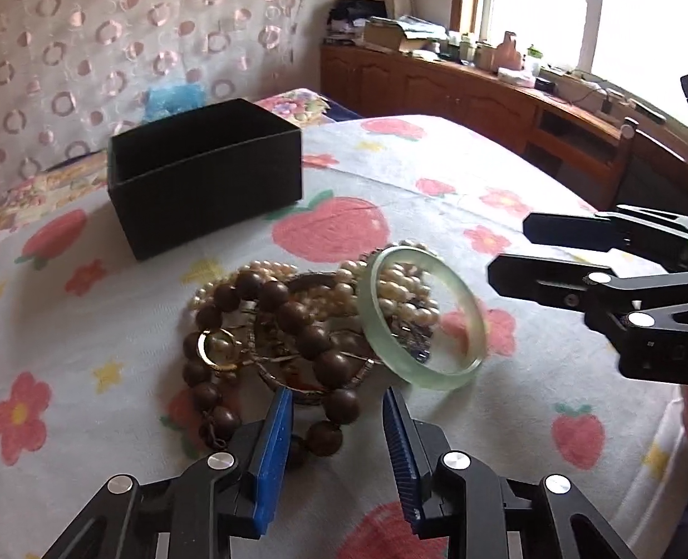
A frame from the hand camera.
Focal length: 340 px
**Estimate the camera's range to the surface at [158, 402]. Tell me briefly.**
That's 130 mm.

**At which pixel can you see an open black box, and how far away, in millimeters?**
[206, 177], 190 mm

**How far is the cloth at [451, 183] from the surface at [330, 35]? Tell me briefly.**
I get 2176 mm.

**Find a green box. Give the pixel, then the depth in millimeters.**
I don't see the green box anywhere in the frame.

